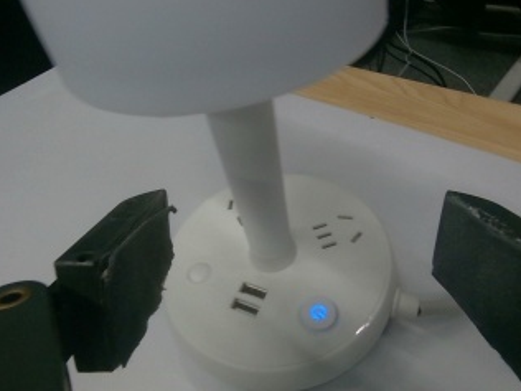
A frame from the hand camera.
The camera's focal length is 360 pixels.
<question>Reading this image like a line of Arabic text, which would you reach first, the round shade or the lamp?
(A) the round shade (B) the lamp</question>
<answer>B</answer>
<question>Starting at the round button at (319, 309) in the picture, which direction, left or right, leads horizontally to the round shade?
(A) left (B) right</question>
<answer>A</answer>
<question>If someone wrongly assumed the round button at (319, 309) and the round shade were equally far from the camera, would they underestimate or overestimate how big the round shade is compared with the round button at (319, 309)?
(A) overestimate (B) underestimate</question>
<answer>A</answer>
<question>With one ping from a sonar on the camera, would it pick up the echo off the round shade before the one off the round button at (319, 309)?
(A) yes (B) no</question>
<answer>A</answer>
